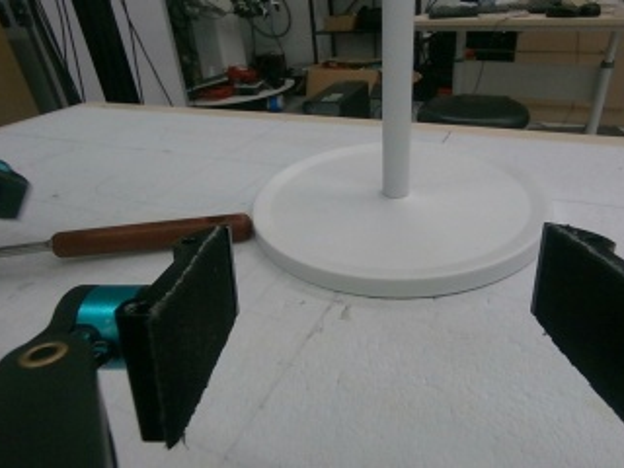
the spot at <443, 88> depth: 227.5 cm
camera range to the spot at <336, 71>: 273.8 cm
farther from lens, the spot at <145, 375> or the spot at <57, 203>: the spot at <57, 203>
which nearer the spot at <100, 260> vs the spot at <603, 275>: the spot at <603, 275>
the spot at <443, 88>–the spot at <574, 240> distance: 242.7 cm
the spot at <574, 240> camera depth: 8.4 cm
